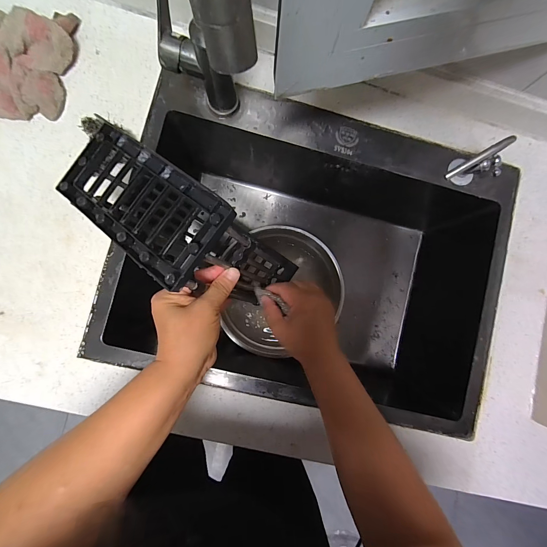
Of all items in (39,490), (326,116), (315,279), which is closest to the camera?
(39,490)

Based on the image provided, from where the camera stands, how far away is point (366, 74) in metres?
0.276

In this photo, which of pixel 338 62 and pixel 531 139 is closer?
pixel 338 62

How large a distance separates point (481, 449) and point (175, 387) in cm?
46.5

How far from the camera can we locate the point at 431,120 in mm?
464

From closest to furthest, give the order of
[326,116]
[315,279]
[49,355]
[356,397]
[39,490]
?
1. [39,490]
2. [356,397]
3. [49,355]
4. [326,116]
5. [315,279]

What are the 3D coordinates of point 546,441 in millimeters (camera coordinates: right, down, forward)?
(409, 251, 421)

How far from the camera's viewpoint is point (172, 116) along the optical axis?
1.446 feet

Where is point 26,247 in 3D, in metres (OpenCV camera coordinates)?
(-0.328, -0.035, 0.397)

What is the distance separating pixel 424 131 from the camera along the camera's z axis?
462 millimetres

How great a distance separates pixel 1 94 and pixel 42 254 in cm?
21.4

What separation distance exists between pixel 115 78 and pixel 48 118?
108mm

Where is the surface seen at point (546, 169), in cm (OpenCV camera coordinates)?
(46.5, -17.6, 47.1)

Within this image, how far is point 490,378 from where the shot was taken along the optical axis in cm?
44.0

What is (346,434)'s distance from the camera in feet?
1.040

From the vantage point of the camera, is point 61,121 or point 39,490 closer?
point 39,490

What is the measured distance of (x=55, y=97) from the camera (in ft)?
1.325

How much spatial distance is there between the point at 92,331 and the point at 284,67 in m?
0.391

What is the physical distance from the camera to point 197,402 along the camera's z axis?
40.9 centimetres

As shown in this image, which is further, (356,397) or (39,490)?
(356,397)

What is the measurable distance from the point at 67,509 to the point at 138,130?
42.7 cm

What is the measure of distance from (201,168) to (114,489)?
542 millimetres

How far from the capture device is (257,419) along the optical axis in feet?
1.354
